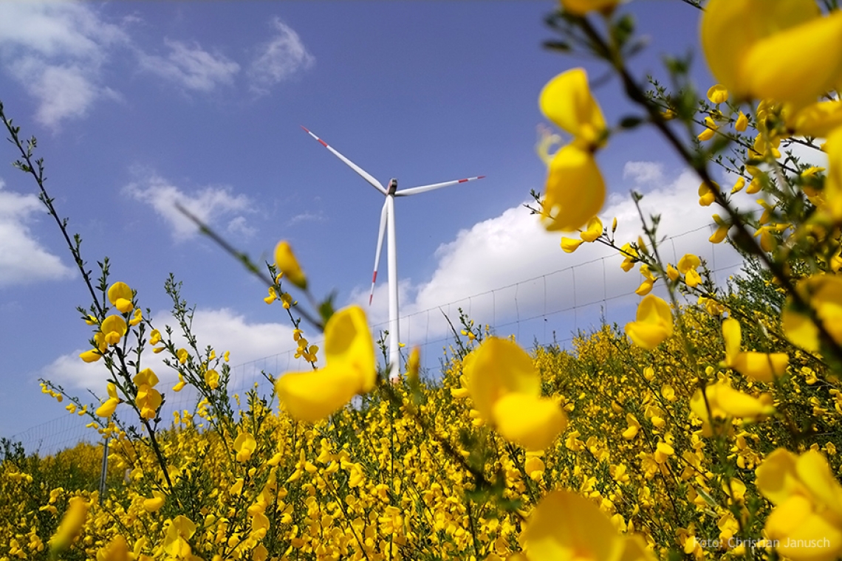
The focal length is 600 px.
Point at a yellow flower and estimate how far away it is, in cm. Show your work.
Position in the image: (336, 371)
Endpoints: (296, 419), (367, 323)
Size in the image = sqrt((367 - 296)**2 + (419 - 323)**2) = 119 px
Actual size ~ 2.4 cm
Distance = focal length * actual size / size in the image = 600 * 2.4 / 119 = 12.1 cm
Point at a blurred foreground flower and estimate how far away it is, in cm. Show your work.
Position in the image: (574, 157)
Endpoints: (572, 229), (574, 68)
Size in the image = sqrt((574 - 572)**2 + (229 - 68)**2) = 161 px
Actual size ~ 3.1 cm
Distance = focal length * actual size / size in the image = 600 * 3.1 / 161 = 11.6 cm
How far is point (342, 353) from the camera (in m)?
0.123
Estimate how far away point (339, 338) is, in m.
0.122
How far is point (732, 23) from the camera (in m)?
0.112
